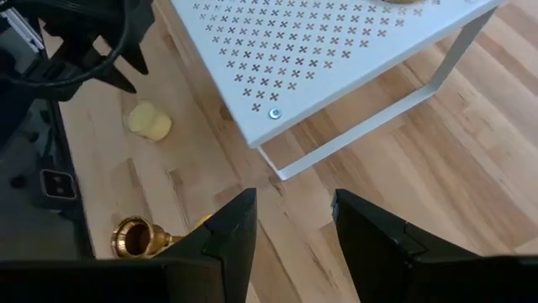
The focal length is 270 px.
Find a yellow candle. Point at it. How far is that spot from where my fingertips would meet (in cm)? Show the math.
Where the fingertips would meet: pixel (299, 199), depth ≈ 10.9 cm
Yellow candle: pixel (148, 121), depth ≈ 36.9 cm
Ahead = object depth − fingertip depth = 36.9 − 10.9 = 26.0 cm
Right of the fingertips ≈ -18.0 cm
Down from the fingertips ≈ -6.0 cm
Total distance = √(ahead² + right² + down²) = √(26.0² + (-18.0)² + (-6.0)²) = 32.2 cm
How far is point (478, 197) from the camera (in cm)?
29.8
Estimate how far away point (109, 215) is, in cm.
38.7
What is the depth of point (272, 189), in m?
0.350
